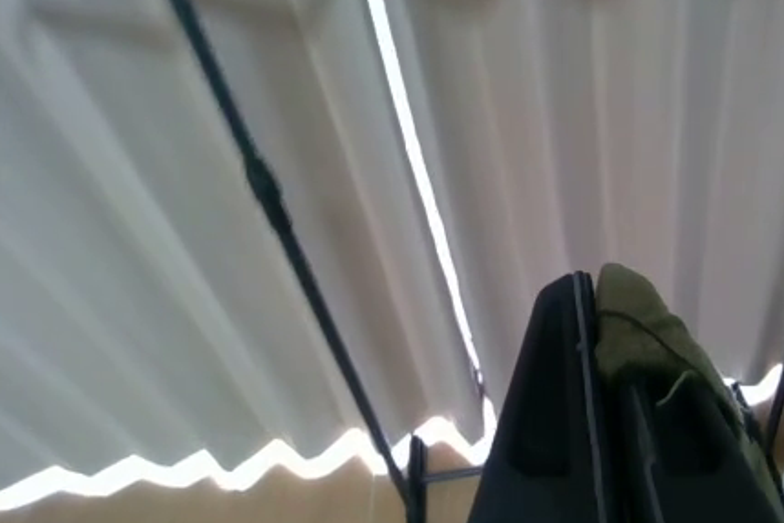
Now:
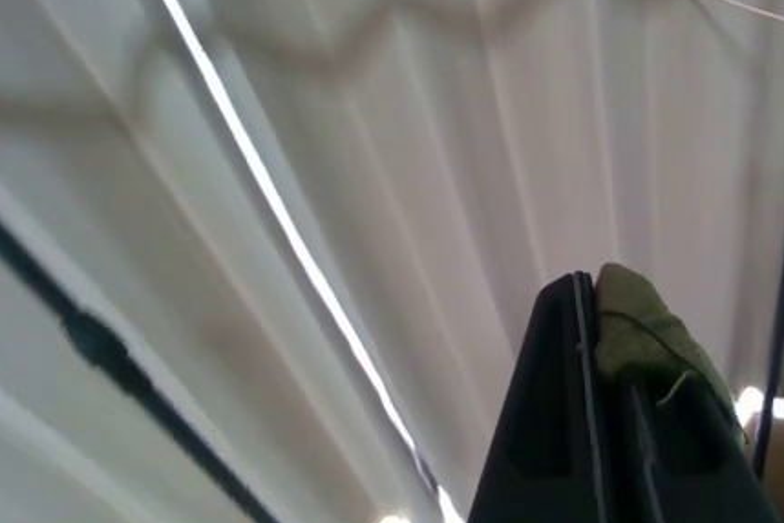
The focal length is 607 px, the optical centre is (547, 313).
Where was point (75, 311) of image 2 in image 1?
[254, 155]
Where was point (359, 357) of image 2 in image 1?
[441, 256]
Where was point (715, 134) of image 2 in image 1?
[780, 108]
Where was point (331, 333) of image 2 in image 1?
[423, 230]
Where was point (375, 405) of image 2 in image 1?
[447, 303]
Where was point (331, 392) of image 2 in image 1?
[413, 285]
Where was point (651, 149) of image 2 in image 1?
[721, 113]
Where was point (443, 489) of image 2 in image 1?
[488, 399]
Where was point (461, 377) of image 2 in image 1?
[522, 296]
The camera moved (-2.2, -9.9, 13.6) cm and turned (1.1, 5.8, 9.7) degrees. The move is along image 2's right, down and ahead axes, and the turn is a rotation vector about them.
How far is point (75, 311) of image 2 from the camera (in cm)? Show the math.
In image 1: (254, 155)
Lens distortion: small
Corrected for the turn = (254, 155) rotated by (-1.1, -5.8, -9.7) degrees = (152, 218)
Disparity in y = 218 - 311 = -93 px
Pixels from centre = 218 - 313 = -95 px
Depth = (focal length * move down - pixels from centre * move ahead) / disparity = (607 * (-9.9) - (-95) * 13.6) / (-93) = (-6009.3 - (-1292)) / (-93) = -4717.3 / (-93) = 50.7 cm
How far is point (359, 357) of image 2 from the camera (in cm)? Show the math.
In image 1: (441, 256)
Lens distortion: small
Corrected for the turn = (441, 256) rotated by (-1.1, -5.8, -9.7) degrees = (369, 291)
Disparity in y = 291 - 357 = -66 px
Pixels from centre = 291 - 313 = -22 px
Depth = (focal length * move down - pixels from centre * move ahead) / disparity = (607 * (-9.9) - (-22) * 13.6) / (-66) = (-6009.3 - (-299.2)) / (-66) = -5710.1 / (-66) = 86.5 cm
